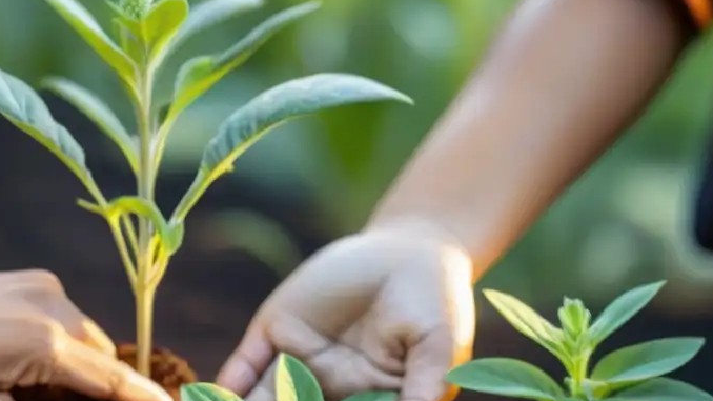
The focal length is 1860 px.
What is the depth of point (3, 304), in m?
1.003
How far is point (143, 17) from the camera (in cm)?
94.7
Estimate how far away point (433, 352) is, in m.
0.971
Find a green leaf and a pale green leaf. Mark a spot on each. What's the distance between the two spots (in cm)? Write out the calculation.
Green leaf: pixel (276, 117), depth ~ 92.4 cm
Pale green leaf: pixel (5, 103), depth ~ 92.8 cm
Offset across the image ~ 13.5 cm
Depth offset = 92.8 - 92.4 = 0.4 cm
Straight-line distance = sqrt(offset across the image**2 + depth offset**2) = sqrt(13.5**2 + 0.4**2) = 13.5 cm
